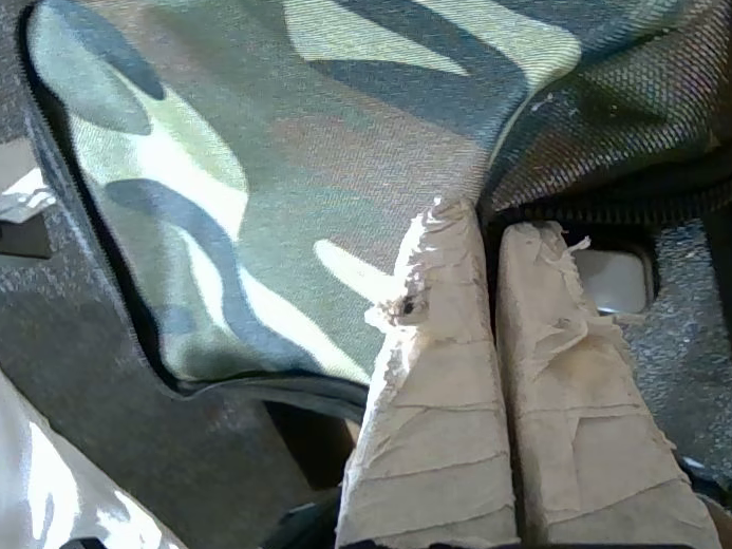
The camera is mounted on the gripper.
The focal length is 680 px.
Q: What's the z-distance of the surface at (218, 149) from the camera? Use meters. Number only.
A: 0.214
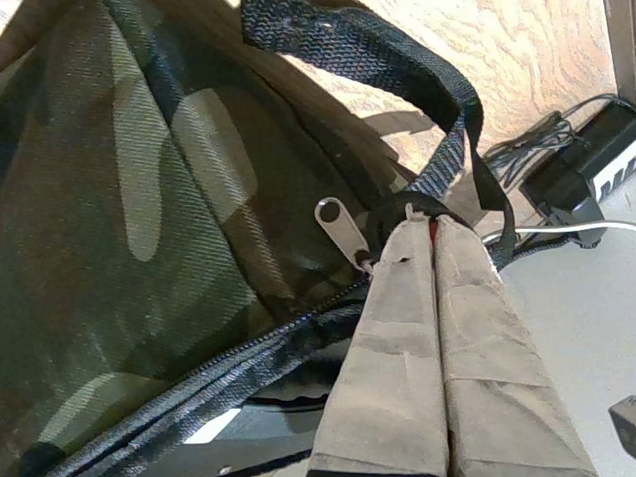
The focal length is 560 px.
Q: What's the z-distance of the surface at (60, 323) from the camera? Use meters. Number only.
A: 0.209
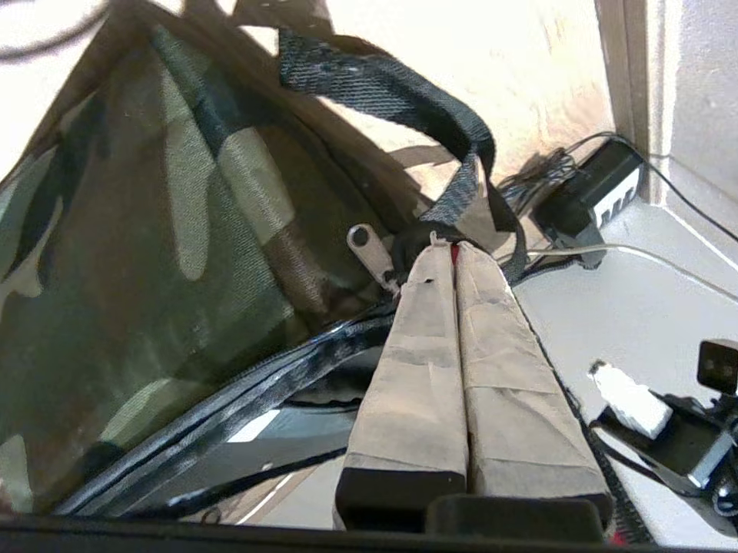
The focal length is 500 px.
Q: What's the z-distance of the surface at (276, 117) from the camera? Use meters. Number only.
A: 0.194
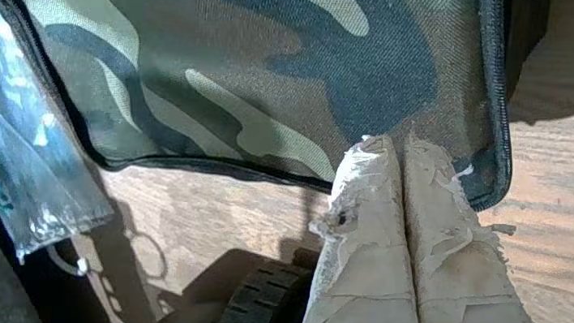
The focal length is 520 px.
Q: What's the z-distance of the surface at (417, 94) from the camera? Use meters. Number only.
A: 0.220
